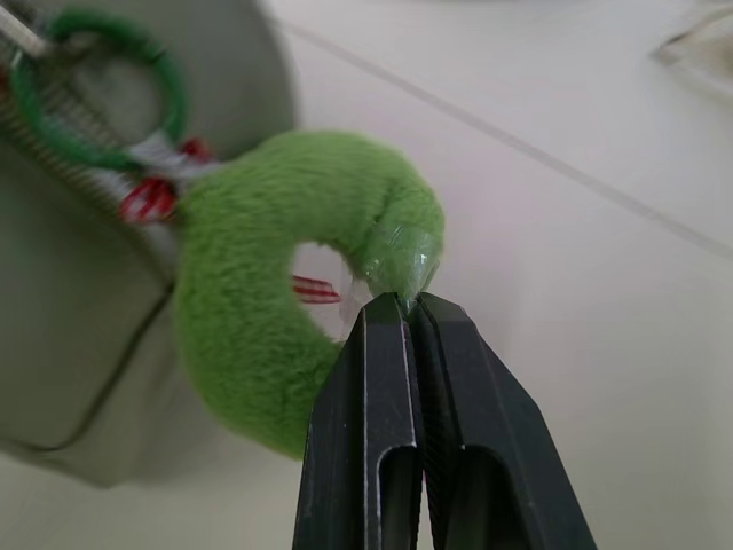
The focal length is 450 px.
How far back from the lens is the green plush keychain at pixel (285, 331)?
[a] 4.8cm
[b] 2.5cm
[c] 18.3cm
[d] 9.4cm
d

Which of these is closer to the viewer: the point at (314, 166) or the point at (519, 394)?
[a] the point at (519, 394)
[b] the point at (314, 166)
a

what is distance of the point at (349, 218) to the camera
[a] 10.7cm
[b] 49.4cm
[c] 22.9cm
a

